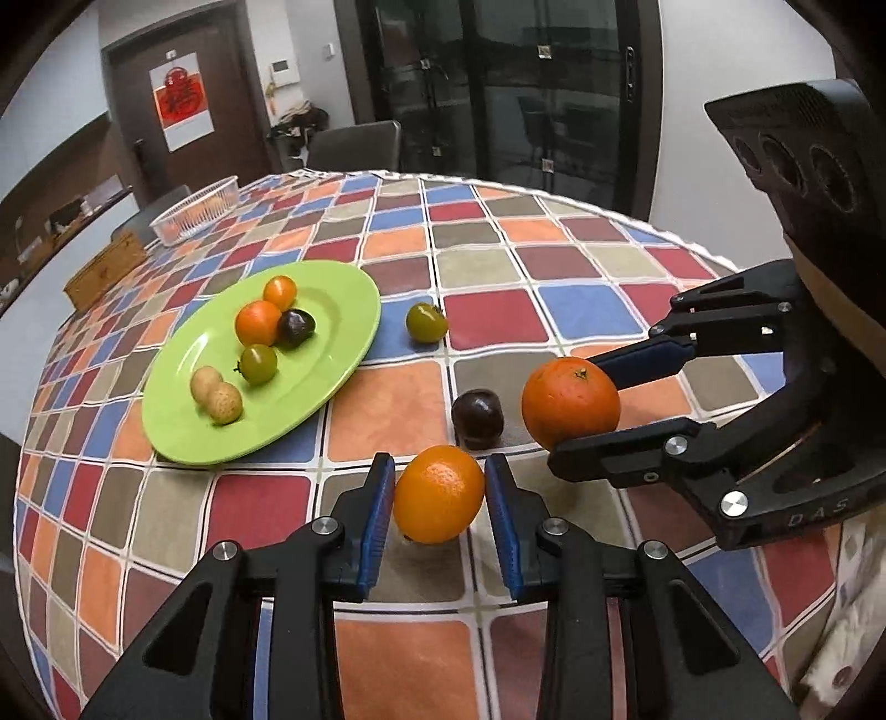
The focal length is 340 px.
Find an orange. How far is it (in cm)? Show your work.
Location: (438, 493)
Endpoints: (401, 475), (475, 515)
Size in pixels = √((475 − 401)² + (515 − 475)²) = 84 px
True size ≈ 3.0 cm
Depth = focal length × true size ÷ size in pixels = 340 × 3.0 ÷ 84 = 12.1 cm
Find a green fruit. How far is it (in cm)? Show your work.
Location: (426, 323)
Endpoints: (410, 308), (441, 338)
Size in pixels = √((441 − 410)² + (338 − 308)²) = 43 px
True size ≈ 2.8 cm
Depth = focal length × true size ÷ size in pixels = 340 × 2.8 ÷ 43 = 22.1 cm
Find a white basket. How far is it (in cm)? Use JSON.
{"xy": [201, 208], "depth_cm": 58.2}
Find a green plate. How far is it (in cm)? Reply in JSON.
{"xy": [336, 293], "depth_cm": 26.5}
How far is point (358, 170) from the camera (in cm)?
64.4
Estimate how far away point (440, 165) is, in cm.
154.8
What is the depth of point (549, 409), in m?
0.118
